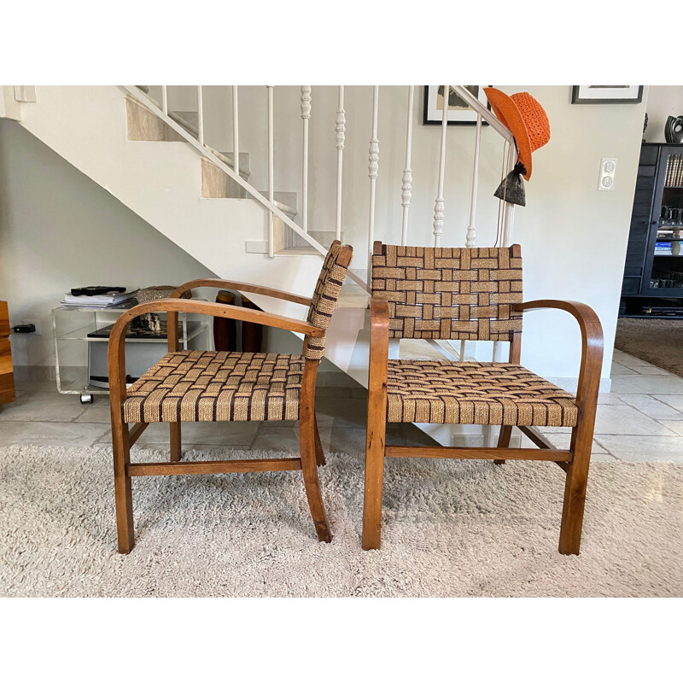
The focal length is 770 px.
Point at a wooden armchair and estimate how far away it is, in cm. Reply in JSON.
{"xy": [224, 389], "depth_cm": 202.2}
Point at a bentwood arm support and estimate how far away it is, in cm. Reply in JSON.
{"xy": [375, 422], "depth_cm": 199.9}
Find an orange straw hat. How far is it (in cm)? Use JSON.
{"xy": [522, 122], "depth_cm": 245.3}
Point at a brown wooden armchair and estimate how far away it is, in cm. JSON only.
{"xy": [470, 385], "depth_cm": 210.9}
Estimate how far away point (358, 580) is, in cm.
193.5
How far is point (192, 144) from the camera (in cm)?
254.0
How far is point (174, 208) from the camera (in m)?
2.566
